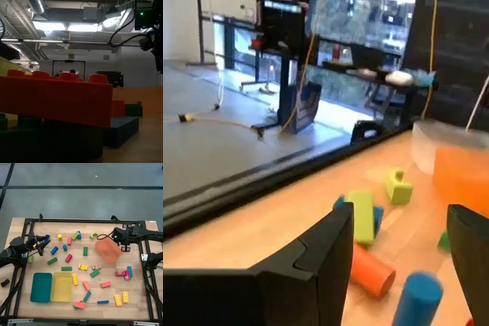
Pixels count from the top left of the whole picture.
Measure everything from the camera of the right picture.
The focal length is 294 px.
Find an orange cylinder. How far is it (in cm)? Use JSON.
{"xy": [371, 270], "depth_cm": 27.8}
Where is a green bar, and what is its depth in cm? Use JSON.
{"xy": [361, 215], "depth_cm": 32.9}
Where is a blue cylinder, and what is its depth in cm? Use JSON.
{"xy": [418, 296], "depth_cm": 21.5}
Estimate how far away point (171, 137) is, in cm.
236.8
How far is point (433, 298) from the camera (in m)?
0.21
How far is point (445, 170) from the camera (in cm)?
47.4
